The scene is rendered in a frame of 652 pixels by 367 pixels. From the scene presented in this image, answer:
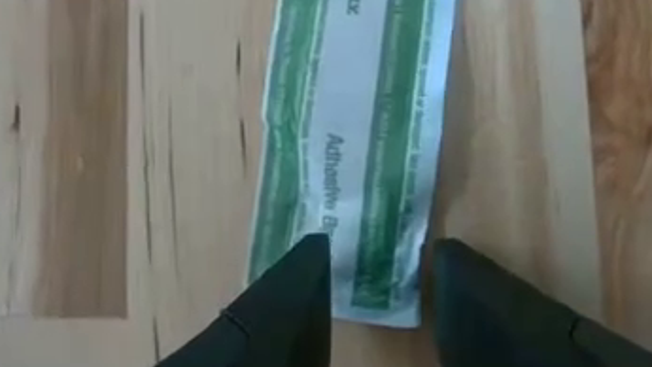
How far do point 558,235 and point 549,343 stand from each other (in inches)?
1.64

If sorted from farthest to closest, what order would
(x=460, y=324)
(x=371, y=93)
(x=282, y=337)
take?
(x=371, y=93)
(x=460, y=324)
(x=282, y=337)

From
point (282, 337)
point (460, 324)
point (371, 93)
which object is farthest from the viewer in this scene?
point (371, 93)

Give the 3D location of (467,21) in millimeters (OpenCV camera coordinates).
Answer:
(26, -30, 111)

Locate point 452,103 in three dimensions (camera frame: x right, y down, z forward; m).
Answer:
(0.023, -0.015, 0.111)

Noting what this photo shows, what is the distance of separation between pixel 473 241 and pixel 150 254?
0.203ft

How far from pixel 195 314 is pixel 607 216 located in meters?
0.077

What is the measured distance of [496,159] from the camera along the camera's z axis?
109 millimetres

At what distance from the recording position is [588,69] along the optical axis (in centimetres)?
10.7

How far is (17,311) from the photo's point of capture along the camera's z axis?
0.126 meters

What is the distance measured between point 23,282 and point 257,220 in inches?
2.02

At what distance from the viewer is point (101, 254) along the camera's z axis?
12.3cm

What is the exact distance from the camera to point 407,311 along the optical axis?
110 mm

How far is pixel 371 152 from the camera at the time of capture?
0.113 m

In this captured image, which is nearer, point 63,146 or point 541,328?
point 541,328

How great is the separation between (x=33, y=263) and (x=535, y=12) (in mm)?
110

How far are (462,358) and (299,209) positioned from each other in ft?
0.135

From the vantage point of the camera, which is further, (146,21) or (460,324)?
(146,21)

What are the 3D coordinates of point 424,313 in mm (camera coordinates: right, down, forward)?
(18, 23, 110)

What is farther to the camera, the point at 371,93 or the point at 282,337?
the point at 371,93

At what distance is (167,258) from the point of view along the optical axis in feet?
0.395

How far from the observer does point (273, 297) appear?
7.9 cm

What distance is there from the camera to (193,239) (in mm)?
119
